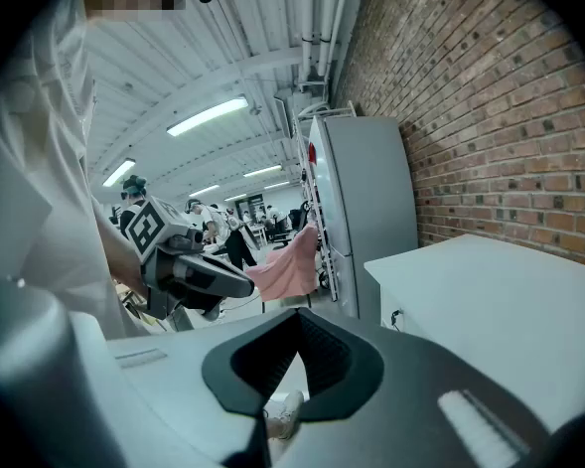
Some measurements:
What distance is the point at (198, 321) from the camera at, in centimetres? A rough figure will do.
That's 162 centimetres.
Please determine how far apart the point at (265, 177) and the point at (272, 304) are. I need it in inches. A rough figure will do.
Approximately 131 inches.
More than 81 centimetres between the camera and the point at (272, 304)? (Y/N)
Y
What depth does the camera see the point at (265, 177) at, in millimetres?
3978 millimetres, roughly.
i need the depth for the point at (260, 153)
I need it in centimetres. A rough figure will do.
About 366 centimetres.
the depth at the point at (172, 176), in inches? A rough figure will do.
137 inches or so.
